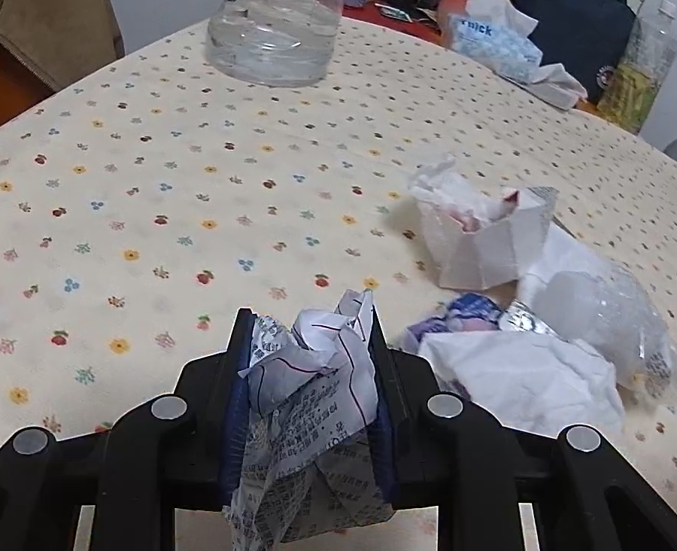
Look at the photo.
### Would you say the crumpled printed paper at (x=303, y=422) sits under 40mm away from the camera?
no

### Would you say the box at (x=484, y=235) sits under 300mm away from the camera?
yes

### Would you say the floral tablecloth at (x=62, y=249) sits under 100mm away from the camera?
no

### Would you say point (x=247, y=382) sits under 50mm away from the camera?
no

